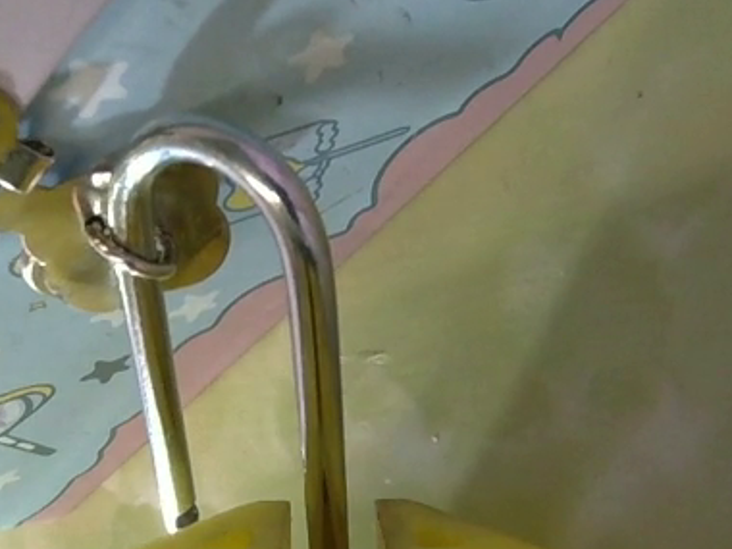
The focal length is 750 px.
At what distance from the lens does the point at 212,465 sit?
12.2 centimetres

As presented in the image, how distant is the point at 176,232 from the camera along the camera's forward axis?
0.08 meters

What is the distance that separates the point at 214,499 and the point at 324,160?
0.203 ft

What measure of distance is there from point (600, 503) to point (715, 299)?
27 mm

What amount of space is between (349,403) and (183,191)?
44 mm

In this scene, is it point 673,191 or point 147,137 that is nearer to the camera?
point 147,137

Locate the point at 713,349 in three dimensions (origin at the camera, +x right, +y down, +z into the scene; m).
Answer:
(0.038, 0.008, 0.086)

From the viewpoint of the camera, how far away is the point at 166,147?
2.65 inches

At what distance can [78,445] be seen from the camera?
0.12m

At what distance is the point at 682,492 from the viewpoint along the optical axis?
0.281 ft

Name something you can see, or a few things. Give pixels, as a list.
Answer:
- pale-blue cartoon tin (278, 12)

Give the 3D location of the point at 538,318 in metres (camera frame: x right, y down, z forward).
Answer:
(0.022, 0.006, 0.097)

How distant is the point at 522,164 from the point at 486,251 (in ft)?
0.04

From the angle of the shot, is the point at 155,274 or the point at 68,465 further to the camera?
the point at 68,465

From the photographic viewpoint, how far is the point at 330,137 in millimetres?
88

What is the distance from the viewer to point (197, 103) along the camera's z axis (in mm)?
74

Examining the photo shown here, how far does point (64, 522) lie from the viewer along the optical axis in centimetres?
14.0
